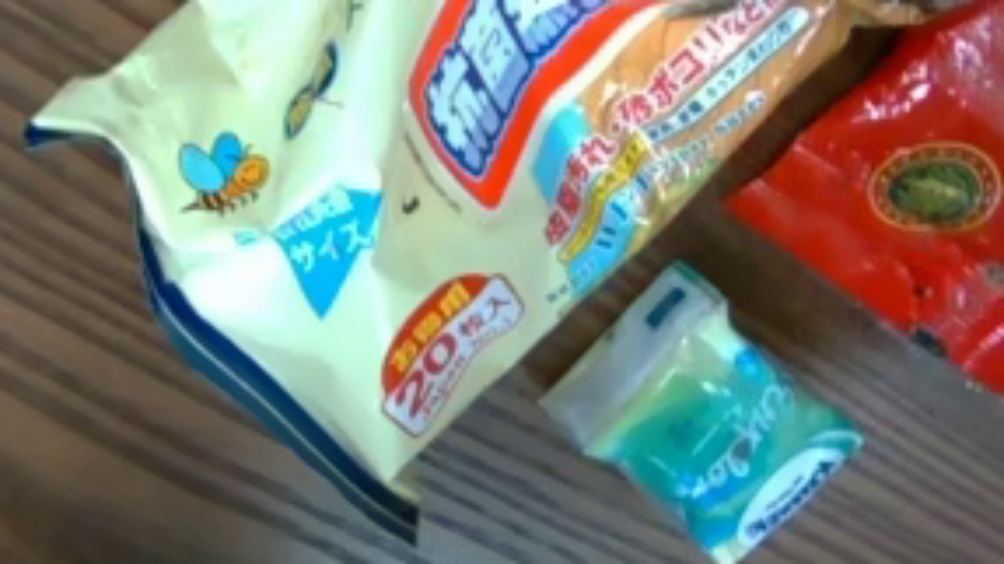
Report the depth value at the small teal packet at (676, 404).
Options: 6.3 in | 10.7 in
10.7 in
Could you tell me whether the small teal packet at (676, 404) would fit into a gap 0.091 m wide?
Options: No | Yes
Yes
